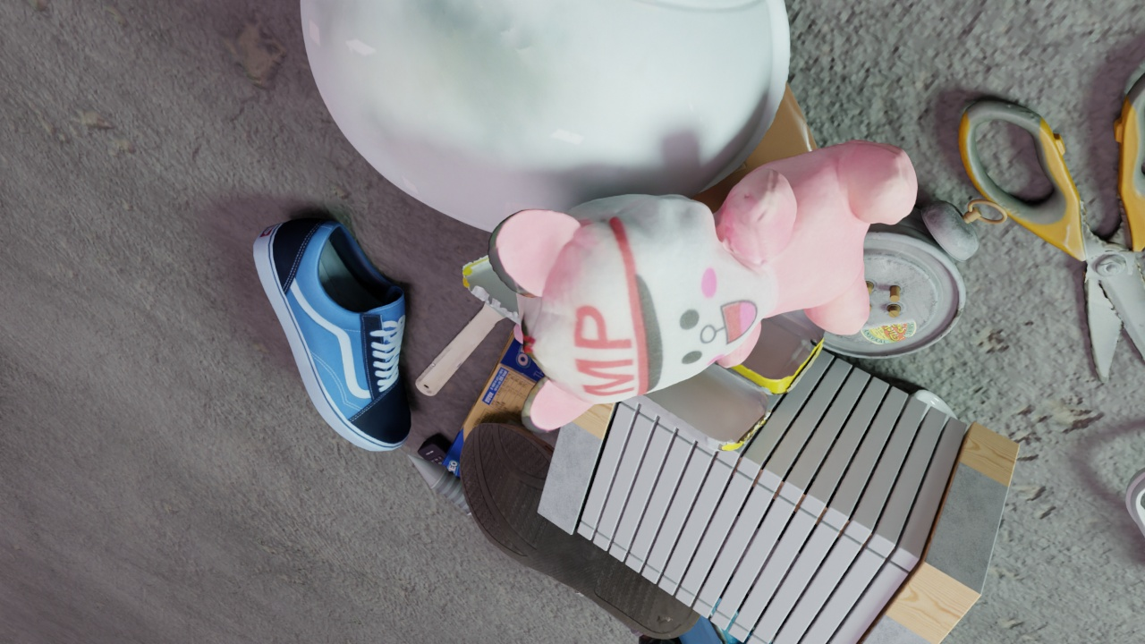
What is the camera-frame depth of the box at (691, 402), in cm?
51.6
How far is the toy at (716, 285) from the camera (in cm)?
41.7
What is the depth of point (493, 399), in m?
0.708
